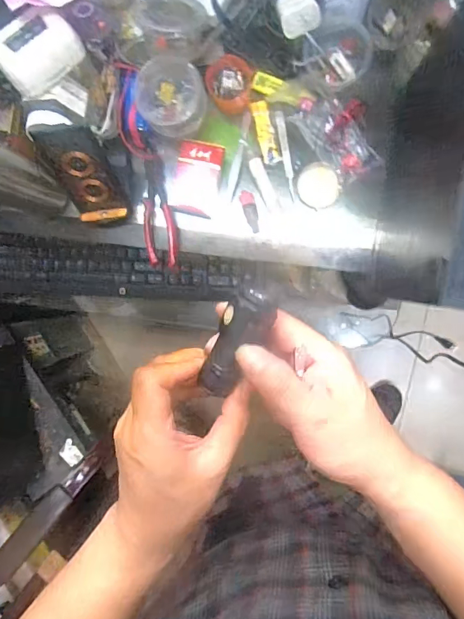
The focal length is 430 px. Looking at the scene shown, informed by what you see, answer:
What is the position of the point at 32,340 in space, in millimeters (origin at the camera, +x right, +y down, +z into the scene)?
(-504, 77, 1100)

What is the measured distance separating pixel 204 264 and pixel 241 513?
14.41 inches

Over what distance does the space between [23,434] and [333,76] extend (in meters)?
0.98

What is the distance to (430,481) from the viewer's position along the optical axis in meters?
0.30

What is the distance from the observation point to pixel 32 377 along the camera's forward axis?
1.05 meters

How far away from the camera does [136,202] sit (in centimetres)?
58.9

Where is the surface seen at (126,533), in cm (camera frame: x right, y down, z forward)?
(-7.6, 16.2, 31.5)

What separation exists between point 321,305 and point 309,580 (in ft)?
1.50

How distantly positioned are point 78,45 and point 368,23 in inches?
13.55

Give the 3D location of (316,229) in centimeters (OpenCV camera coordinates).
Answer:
(11.3, -10.7, 57.6)

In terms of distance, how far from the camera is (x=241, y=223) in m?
0.58

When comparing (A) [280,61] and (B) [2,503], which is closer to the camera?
(A) [280,61]

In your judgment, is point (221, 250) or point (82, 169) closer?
point (82, 169)

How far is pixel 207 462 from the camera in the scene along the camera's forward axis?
30.1cm

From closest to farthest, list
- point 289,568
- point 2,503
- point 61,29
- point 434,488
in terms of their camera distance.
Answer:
point 434,488 → point 289,568 → point 61,29 → point 2,503

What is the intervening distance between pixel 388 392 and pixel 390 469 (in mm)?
1166

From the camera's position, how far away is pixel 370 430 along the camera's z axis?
0.29 metres

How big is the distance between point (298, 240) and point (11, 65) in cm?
38.2

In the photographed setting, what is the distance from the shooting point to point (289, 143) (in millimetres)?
562

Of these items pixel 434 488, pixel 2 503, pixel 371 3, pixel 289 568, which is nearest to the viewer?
pixel 434 488

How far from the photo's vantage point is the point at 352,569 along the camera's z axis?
0.33 m

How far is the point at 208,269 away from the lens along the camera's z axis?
69.9cm
